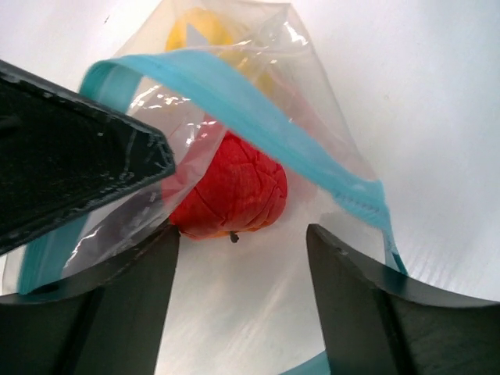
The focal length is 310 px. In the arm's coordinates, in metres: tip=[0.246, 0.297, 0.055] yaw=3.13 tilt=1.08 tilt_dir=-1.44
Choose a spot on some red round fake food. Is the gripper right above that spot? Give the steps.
Red round fake food: pixel (242, 191)
Spot straight below the gripper: (242, 231)
Gap right in the picture ~ 0.004 m
Gap up in the picture ~ 0.018 m
Picture right, in the arm's axes = (cos(yaw), sin(yaw)) = (cos(3.13), sin(3.13)) = (-1.000, 0.012)
Picture up, in the arm's axes = (-sin(yaw), cos(yaw)) = (-0.012, -1.000)
Move = gap right * picture right + gap up * picture up = 0.004 * (-1.000, 0.012) + 0.018 * (-0.012, -1.000) = (-0.004, -0.018) m
New position = tip + move = (0.246, 0.297) + (-0.004, -0.018) = (0.242, 0.279) m
Distance to move = sqrt((-0.004)**2 + (-0.018)**2) = 0.018 m
Lined up (within 0.02 m)? 0.018 < 0.02, so yes
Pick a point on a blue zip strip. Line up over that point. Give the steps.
Blue zip strip: pixel (115, 80)
Spot straight below the gripper: (242, 231)
Gap right in the picture ~ -0.011 m
Gap up in the picture ~ 0.034 m
Picture right, in the arm's axes = (cos(yaw), sin(yaw)) = (cos(3.13), sin(3.13)) = (-1.000, 0.012)
Picture up, in the arm's axes = (-sin(yaw), cos(yaw)) = (-0.012, -1.000)
Move = gap right * picture right + gap up * picture up = -0.011 * (-1.000, 0.012) + 0.034 * (-0.012, -1.000) = (0.011, -0.034) m
New position = tip + move = (0.246, 0.297) + (0.011, -0.034) = (0.257, 0.263) m
Distance to move = sqrt(0.011**2 + (-0.034)**2) = 0.036 m
Lined up before moving (within 0.02 m)? 0.036 >= 0.02, so no
